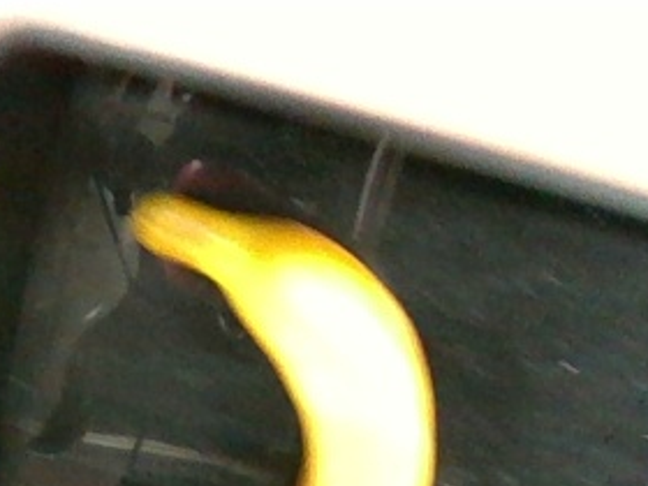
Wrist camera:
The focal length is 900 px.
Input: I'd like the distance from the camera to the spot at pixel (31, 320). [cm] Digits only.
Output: 27.8
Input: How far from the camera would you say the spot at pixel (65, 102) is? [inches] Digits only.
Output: 10.3
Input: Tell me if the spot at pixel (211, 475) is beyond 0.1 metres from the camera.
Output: Yes
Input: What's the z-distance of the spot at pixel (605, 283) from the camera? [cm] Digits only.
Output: 28.9
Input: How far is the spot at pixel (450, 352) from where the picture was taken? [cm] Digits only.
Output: 29.2
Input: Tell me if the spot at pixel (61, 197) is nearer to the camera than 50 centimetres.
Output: Yes
